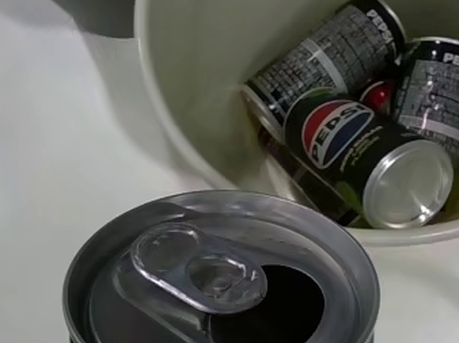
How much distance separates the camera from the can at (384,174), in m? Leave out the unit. 0.250
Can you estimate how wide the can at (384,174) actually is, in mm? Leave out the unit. 44
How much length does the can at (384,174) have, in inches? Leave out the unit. 3.8
